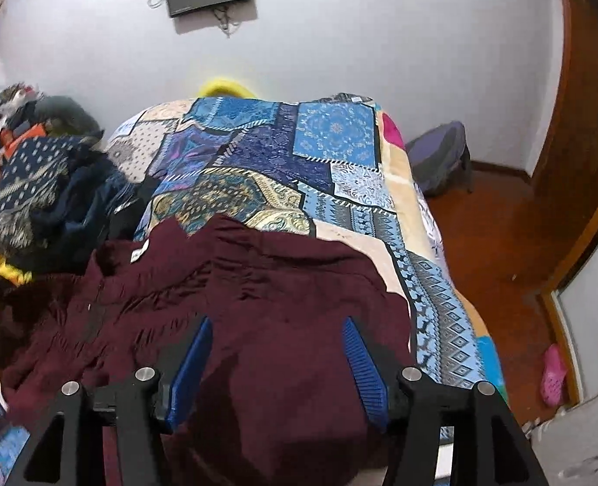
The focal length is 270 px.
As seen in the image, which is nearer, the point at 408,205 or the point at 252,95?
the point at 408,205

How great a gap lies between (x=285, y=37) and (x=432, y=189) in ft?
3.456

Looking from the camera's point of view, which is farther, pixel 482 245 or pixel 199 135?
pixel 482 245

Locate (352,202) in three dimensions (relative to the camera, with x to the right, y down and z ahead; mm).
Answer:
(97, -73, 472)

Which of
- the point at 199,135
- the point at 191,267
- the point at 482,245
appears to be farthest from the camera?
the point at 482,245

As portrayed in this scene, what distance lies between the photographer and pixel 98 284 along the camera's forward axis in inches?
10.30

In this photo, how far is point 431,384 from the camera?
6.8cm

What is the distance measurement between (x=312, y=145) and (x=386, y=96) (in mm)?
988

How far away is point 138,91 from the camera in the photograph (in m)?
1.154

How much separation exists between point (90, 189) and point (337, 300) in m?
0.393

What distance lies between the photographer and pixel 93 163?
1.102ft

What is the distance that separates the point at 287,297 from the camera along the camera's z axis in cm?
19.2

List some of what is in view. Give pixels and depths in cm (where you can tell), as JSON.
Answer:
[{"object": "pink sandal", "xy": [552, 374]}, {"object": "grey-purple backpack", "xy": [440, 154], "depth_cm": 115.1}, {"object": "patchwork bedspread", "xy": [283, 159], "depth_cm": 53.5}]

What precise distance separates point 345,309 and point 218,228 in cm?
11.5

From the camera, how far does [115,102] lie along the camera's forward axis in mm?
1166

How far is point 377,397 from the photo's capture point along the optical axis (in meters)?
0.071

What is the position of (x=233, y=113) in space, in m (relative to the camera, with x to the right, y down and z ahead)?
(-0.166, -0.342, 0.633)

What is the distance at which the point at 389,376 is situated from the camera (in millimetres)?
74
